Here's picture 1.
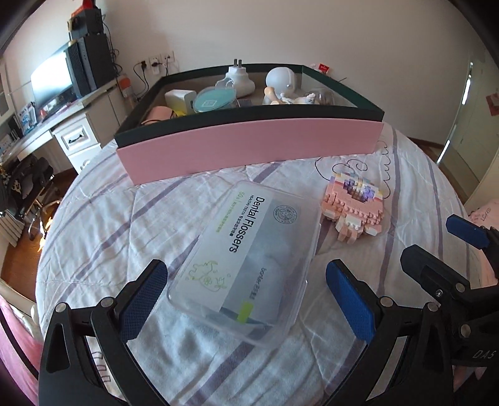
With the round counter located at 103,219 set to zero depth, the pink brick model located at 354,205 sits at -1 inch.
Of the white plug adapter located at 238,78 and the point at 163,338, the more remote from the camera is the white plug adapter located at 238,78.
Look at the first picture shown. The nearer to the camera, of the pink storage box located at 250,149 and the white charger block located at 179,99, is the pink storage box.
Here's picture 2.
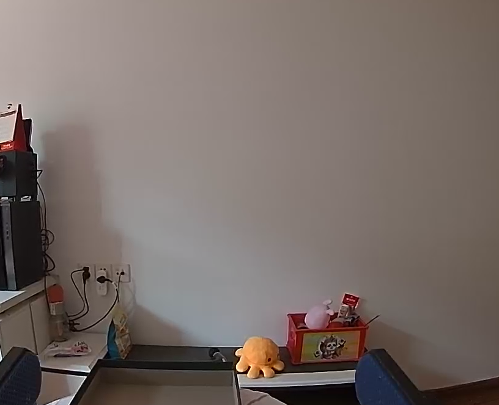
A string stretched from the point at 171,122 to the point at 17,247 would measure 35 inches.
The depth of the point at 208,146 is 66 inches.
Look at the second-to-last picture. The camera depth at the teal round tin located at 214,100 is 8 inches.
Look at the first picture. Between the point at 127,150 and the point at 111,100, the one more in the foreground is the point at 127,150.
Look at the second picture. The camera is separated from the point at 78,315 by 63 inches.
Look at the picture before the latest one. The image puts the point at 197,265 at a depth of 3 inches.
